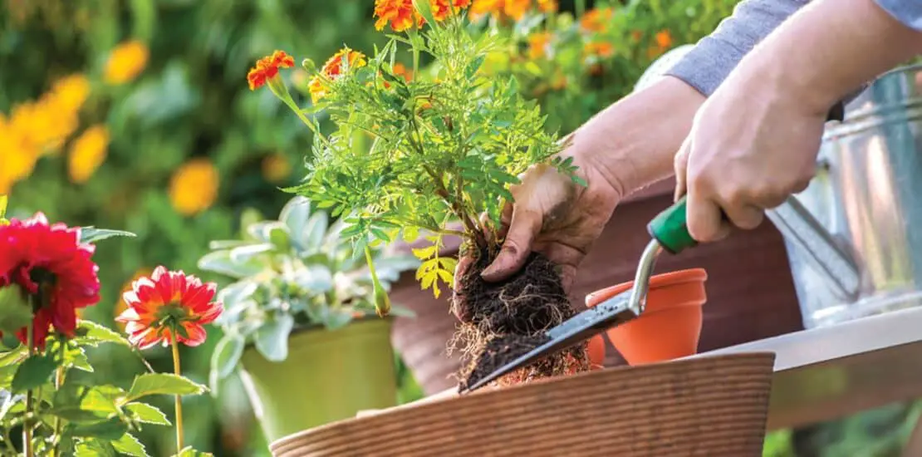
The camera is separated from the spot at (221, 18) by 9 feet.
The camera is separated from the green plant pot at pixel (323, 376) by 7 feet.
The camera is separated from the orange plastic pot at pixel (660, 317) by 5 feet.
